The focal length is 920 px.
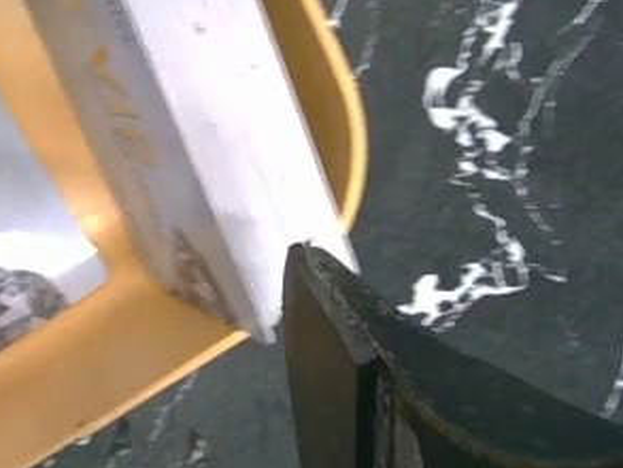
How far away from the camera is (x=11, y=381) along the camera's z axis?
0.202m

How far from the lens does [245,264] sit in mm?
171

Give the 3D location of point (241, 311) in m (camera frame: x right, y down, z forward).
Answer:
(-0.014, 0.015, 0.183)

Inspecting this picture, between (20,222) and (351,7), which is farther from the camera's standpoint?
(351,7)

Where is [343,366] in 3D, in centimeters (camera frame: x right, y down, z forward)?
(0.3, 1.4, 10.3)

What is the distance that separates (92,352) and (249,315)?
0.045m

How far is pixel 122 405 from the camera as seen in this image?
19.1cm

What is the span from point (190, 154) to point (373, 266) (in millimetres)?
103

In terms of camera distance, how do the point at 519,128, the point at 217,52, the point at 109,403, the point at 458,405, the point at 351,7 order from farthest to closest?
the point at 519,128, the point at 351,7, the point at 109,403, the point at 217,52, the point at 458,405

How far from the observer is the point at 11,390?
0.201 m

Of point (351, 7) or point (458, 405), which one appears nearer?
point (458, 405)

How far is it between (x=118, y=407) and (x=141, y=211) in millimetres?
41

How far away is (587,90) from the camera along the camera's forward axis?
0.265 meters

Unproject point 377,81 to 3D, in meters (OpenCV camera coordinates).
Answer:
(0.016, -0.039, 0.237)

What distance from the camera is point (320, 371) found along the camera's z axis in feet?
0.395

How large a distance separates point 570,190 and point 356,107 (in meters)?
0.112

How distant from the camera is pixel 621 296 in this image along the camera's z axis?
11.53 inches

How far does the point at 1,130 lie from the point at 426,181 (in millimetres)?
113

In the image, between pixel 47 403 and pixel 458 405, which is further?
pixel 47 403

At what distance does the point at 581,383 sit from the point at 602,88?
9.0cm

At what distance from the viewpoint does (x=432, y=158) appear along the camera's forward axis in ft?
0.822

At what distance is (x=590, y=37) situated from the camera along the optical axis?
26.0 centimetres

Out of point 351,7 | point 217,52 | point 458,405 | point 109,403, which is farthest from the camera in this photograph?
point 351,7
